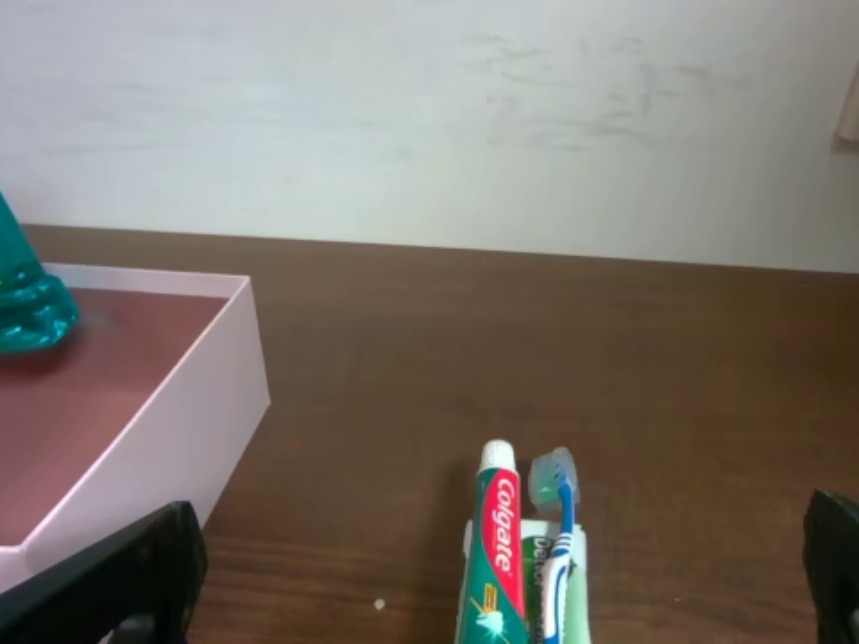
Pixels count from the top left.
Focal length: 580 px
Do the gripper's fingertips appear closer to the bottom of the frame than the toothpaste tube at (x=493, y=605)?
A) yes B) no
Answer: B
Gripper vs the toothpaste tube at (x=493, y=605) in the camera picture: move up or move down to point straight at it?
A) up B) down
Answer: B
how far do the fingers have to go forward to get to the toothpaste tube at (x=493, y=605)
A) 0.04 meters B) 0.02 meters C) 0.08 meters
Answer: C
